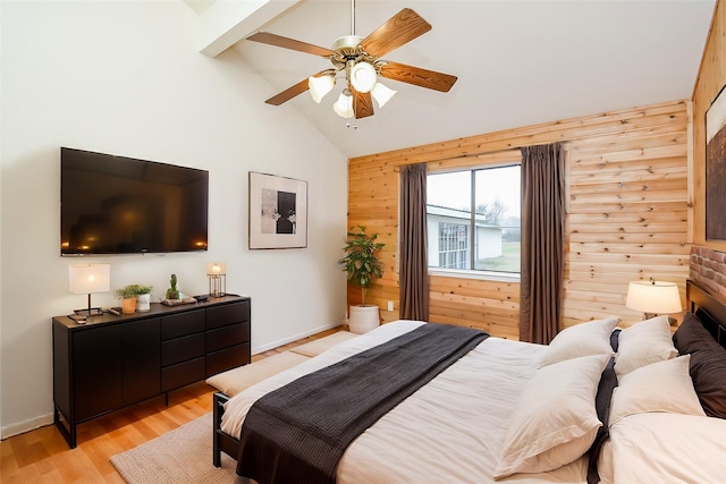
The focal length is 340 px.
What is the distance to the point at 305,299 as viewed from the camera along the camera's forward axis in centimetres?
474

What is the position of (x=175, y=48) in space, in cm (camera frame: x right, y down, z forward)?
(-179, -185, 329)

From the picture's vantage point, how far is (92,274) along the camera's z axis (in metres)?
2.49

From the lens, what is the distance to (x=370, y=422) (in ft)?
4.97

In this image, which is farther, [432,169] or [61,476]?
[432,169]

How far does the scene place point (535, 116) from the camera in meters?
3.67

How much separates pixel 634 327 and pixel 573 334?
37 cm

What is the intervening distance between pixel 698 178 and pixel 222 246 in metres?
4.40

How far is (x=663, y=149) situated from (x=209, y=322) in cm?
440

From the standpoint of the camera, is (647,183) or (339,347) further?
(647,183)

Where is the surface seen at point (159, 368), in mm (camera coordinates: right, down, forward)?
(-1623, 1013, 2744)

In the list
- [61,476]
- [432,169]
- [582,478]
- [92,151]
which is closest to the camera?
[582,478]

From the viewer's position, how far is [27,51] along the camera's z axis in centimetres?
246

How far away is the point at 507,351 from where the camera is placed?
2.42 metres

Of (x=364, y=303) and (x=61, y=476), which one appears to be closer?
(x=61, y=476)

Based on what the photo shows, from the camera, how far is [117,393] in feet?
8.24

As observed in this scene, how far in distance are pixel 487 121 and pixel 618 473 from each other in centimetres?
360

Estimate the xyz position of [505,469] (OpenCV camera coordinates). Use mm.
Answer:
(501, 803, 1212)

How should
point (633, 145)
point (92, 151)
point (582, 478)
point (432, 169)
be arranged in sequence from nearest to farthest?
1. point (582, 478)
2. point (92, 151)
3. point (633, 145)
4. point (432, 169)

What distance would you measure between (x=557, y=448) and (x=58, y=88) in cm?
380

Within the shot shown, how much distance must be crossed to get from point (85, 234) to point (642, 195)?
15.7 feet

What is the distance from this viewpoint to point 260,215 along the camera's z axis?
4086 mm

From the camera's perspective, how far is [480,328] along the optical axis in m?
4.20
